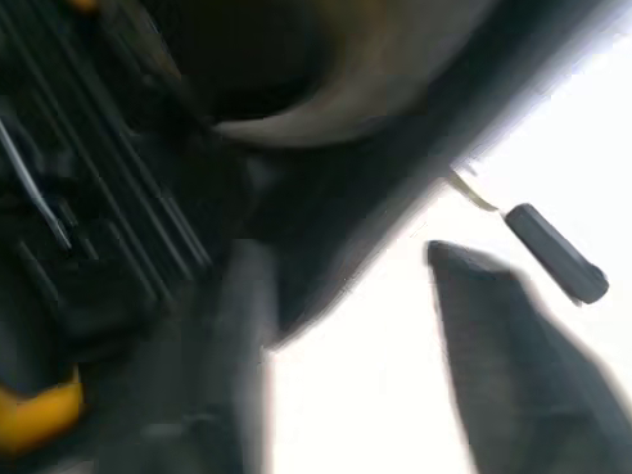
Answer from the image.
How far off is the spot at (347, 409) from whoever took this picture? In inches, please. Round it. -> 8 in or so.
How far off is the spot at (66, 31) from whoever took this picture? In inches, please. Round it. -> 6 in or so.
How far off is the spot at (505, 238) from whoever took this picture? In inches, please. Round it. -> 17 in or so.
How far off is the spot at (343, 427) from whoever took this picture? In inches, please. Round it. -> 8 in or so.
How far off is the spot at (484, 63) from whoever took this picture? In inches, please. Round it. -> 3 in or so.
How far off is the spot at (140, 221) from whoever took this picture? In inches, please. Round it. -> 6 in or so.
